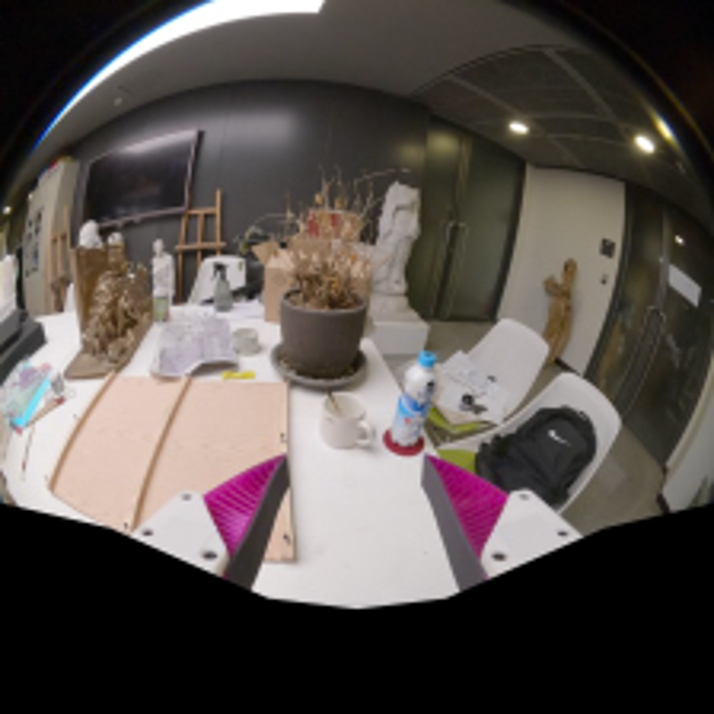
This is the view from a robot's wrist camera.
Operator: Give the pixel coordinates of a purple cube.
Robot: I can't find the purple cube in this picture.
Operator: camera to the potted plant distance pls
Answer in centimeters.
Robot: The depth is 62 centimeters.
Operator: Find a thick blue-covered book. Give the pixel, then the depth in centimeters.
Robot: I can't answer that: there isn't a thick blue-covered book in the photo.
